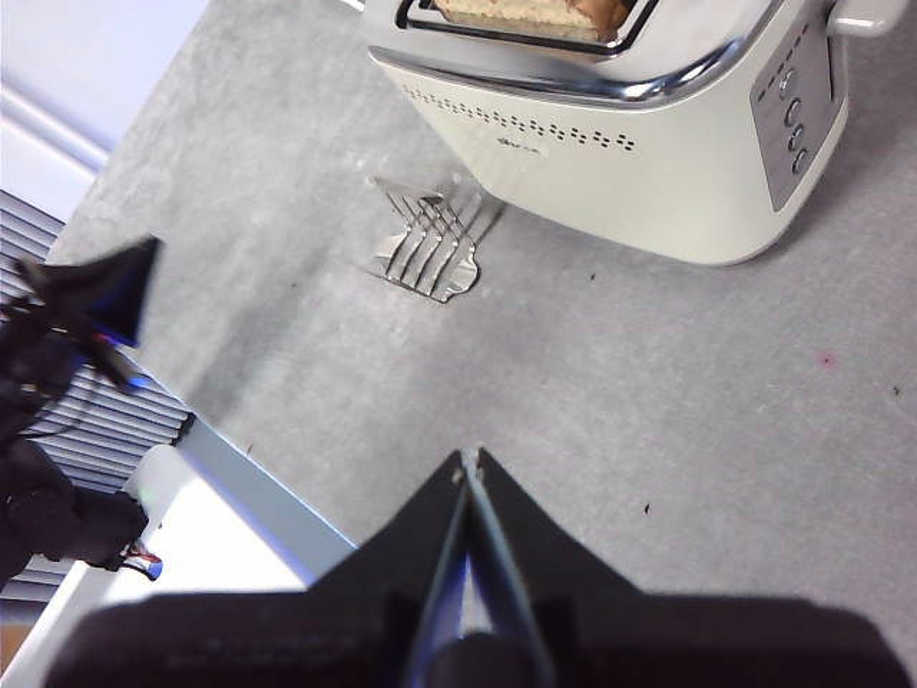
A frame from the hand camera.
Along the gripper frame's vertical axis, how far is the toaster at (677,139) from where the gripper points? 5.1 cm up
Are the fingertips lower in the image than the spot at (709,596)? no
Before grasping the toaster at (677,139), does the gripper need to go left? no
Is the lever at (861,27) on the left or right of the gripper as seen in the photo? right
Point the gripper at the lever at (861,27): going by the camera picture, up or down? up
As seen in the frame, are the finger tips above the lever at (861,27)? no
